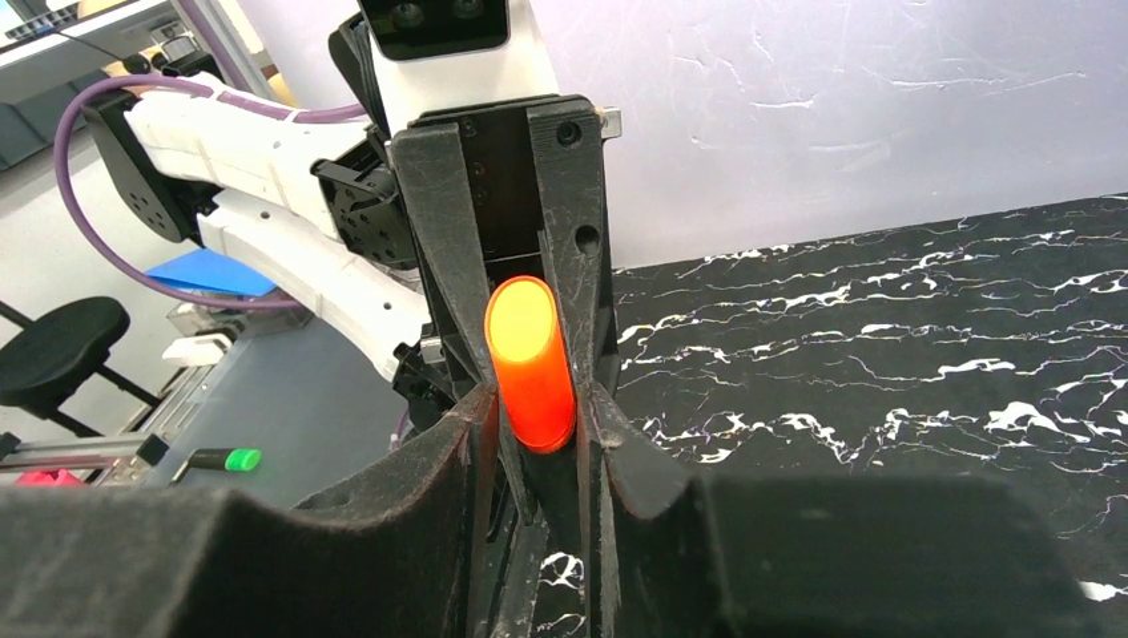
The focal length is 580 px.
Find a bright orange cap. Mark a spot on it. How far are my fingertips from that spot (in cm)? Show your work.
Where the fingertips would meet: at (534, 393), depth: about 14.9 cm
Bright orange cap: at (523, 324), depth: about 12.3 cm
Ahead = object depth - fingertip depth = 12.3 - 14.9 = -2.6 cm
Right of the fingertips: about -0.1 cm
Down from the fingertips: about -1.8 cm
Total distance = sqrt(ahead^2 + right^2 + down^2) = sqrt((-2.6)^2 + (-0.1)^2 + (-1.8)^2) = 3.2 cm
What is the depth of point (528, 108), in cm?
18.1
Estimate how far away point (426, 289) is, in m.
0.204
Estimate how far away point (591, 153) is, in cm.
17.9
